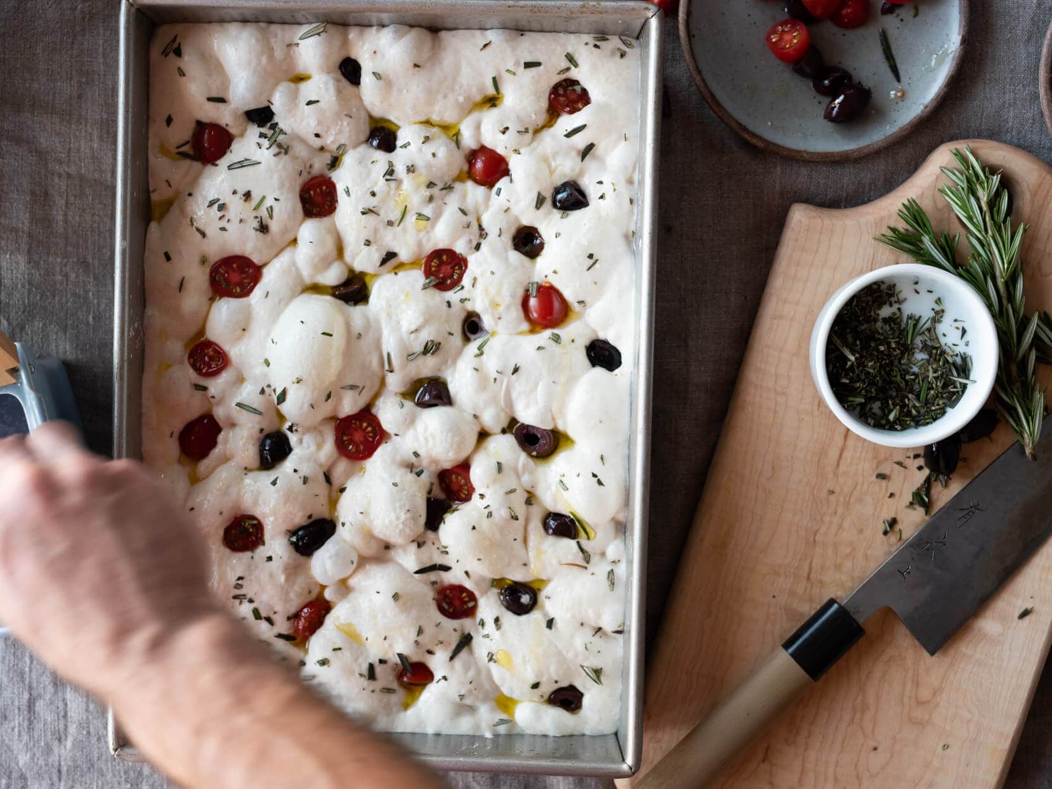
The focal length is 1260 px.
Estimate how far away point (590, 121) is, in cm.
58.0
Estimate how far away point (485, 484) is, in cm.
58.7
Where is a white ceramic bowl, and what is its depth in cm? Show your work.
Location: (918, 305)
Endpoints: (822, 394), (988, 313)
Apparent size = sqrt((988 - 822)**2 + (394 - 313)**2) = 185 px
Real size ~ 8.6 cm
Depth = focal length * real size / apparent size = 1260 * 8.6 / 185 = 58.6 cm
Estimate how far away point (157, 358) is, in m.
0.59
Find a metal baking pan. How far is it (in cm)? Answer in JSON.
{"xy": [645, 228], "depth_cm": 56.2}
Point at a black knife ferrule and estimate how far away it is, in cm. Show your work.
Location: (823, 639)
Endpoints: (797, 665), (850, 613)
Apparent size = sqrt((850 - 797)**2 + (665 - 613)**2) = 74 px
Real size ~ 3.5 cm
Depth = focal length * real size / apparent size = 1260 * 3.5 / 74 = 59.6 cm
